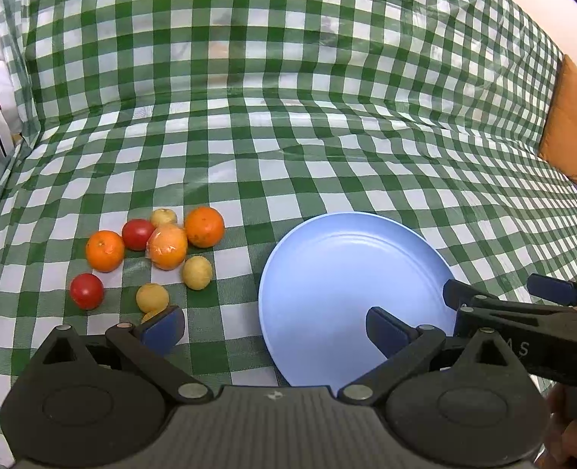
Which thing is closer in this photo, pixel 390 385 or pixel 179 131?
pixel 390 385

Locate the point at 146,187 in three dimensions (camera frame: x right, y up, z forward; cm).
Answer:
(-15.7, 5.3, 28.1)

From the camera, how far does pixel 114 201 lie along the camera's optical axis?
26.3 cm

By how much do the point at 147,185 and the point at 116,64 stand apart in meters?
0.249

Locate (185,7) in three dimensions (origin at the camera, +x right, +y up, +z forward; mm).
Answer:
(-150, 343, 297)

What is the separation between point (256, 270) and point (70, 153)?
1.036 feet

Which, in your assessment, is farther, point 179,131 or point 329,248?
point 179,131

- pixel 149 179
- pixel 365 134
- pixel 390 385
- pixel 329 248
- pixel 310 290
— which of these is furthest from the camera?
pixel 365 134

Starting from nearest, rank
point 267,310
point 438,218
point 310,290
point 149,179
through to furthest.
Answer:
1. point 267,310
2. point 310,290
3. point 149,179
4. point 438,218

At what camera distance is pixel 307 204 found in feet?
0.992

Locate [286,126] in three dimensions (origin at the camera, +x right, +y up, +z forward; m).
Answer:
(-0.002, 0.158, 0.390)

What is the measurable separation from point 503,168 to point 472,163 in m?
0.133

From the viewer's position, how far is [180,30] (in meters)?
0.324

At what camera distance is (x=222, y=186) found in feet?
0.985

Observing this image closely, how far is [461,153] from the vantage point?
470 millimetres

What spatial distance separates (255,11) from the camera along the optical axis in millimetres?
336

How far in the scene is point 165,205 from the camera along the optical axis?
273 millimetres

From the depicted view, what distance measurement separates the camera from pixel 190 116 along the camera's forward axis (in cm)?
37.4

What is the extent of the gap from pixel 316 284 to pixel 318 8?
0.435m

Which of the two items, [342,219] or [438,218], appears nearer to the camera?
[342,219]

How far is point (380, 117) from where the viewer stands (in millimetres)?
453

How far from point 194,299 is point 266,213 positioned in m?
0.115

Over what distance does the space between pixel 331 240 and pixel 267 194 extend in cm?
8.7
